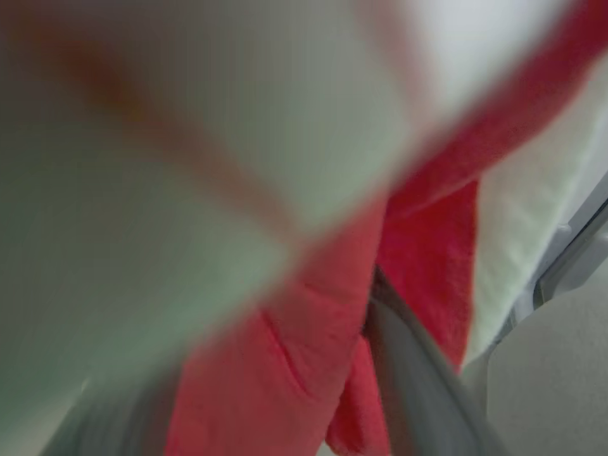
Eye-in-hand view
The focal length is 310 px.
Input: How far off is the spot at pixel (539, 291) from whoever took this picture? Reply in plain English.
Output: By my estimate, the spot at pixel (539, 291) is 0.658m from the camera.
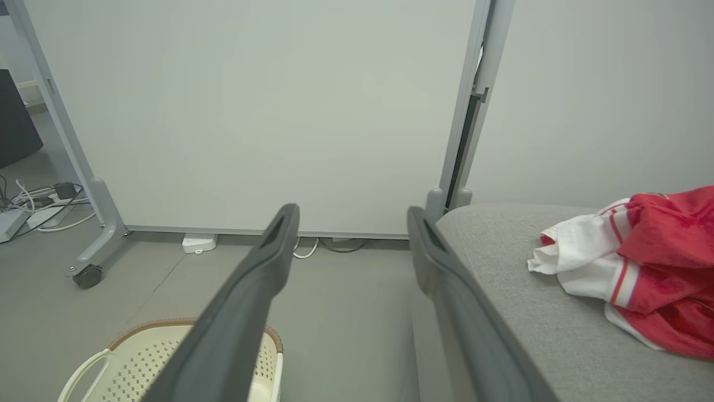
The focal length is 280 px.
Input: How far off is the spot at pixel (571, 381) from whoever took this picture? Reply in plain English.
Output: By my estimate, the spot at pixel (571, 381) is 0.212m from the camera.
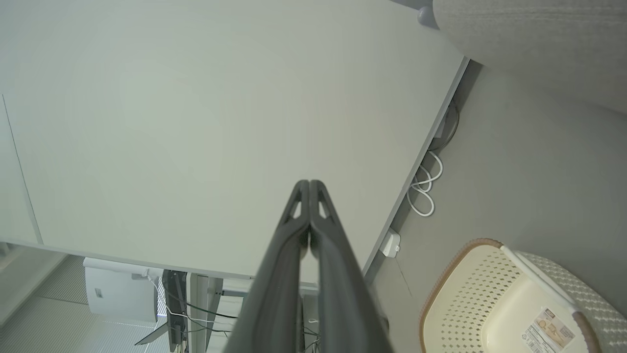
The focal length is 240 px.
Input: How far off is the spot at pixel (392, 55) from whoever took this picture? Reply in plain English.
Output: By my estimate, the spot at pixel (392, 55) is 0.590m from the camera.
